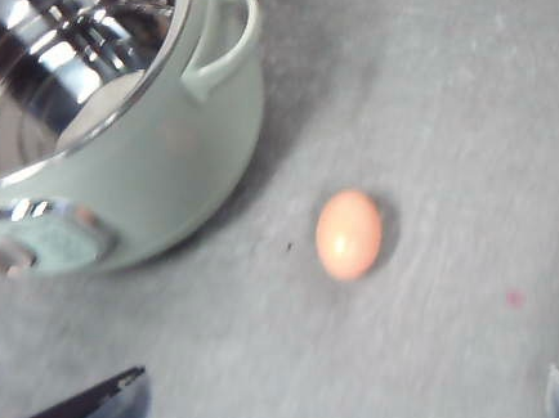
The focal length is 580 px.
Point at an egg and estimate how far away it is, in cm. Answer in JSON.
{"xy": [349, 234], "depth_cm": 36.3}
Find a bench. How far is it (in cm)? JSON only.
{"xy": [519, 157], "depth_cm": 39.7}
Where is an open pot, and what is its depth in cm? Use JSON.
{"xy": [147, 157], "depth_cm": 33.2}
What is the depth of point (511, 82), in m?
0.419
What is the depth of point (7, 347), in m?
0.422
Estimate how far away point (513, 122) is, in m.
0.408
